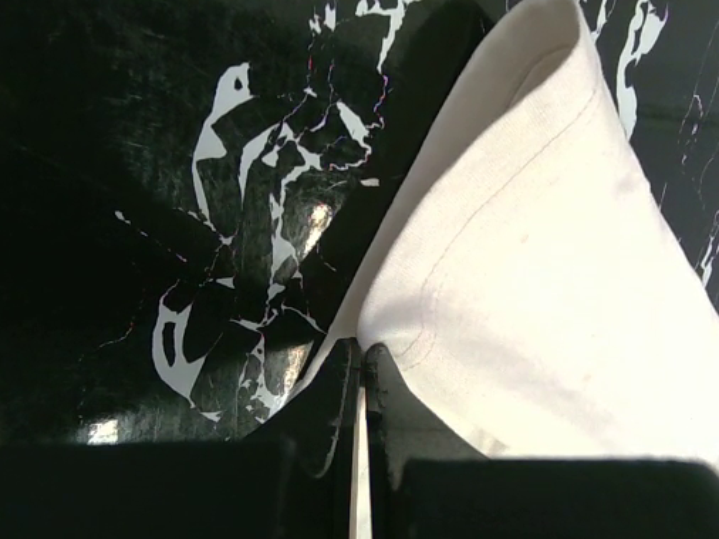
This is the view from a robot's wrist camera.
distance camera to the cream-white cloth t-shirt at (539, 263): 18.8cm
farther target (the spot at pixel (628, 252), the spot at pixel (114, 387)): the spot at pixel (628, 252)
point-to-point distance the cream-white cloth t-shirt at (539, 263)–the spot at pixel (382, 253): 6.5cm
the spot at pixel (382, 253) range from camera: 15.3cm
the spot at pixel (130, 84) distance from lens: 10.7cm
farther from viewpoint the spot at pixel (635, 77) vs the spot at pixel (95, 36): the spot at pixel (635, 77)
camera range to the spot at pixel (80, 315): 11.5cm
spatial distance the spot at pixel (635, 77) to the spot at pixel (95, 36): 18.8cm
